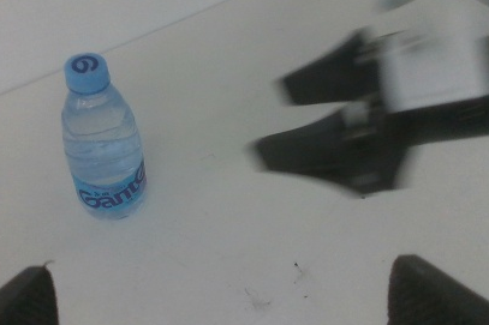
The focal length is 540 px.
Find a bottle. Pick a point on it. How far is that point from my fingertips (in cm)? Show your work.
Where the fingertips would meet: at (228, 294), depth ≈ 11.9 cm
Bottle: at (100, 132), depth ≈ 42.7 cm
Ahead = object depth - fingertip depth = 42.7 - 11.9 = 30.8 cm
Right of the fingertips ≈ -9.1 cm
Down from the fingertips ≈ -5.3 cm
Straight-line distance = sqrt(ahead^2 + right^2 + down^2) = sqrt(30.8^2 + (-9.1)^2 + (-5.3)^2) = 32.6 cm
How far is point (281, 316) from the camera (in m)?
0.45
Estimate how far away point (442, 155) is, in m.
0.56
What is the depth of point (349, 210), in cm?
51.5
